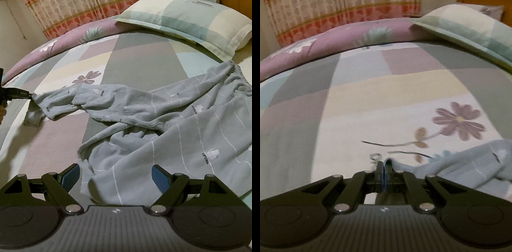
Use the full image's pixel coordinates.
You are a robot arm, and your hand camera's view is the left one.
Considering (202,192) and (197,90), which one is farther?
(197,90)

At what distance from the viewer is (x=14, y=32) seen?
152.8cm

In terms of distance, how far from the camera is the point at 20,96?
30.7 cm

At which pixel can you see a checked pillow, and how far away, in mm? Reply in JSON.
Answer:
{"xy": [195, 23], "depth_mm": 366}

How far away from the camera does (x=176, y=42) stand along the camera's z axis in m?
0.480

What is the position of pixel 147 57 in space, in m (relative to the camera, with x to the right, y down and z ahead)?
(0.073, -0.232, 0.444)

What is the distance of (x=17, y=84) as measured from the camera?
743 millimetres

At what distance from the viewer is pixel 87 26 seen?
81.1cm

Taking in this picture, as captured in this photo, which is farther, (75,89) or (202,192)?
(75,89)

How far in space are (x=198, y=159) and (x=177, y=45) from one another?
1.497ft

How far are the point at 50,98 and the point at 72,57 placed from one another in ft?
1.360

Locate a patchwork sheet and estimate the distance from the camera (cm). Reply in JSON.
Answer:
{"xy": [141, 50], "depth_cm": 49.0}

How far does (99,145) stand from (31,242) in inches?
8.30

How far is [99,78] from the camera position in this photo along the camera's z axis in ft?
1.397

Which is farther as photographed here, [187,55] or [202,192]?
[187,55]

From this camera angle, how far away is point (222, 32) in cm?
30.0

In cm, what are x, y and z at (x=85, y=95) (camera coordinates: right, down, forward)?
(-9.6, -7.2, 32.8)

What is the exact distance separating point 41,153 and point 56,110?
129 millimetres

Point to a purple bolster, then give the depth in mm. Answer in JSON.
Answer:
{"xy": [67, 37], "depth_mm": 809}

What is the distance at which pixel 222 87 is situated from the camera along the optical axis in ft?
0.866
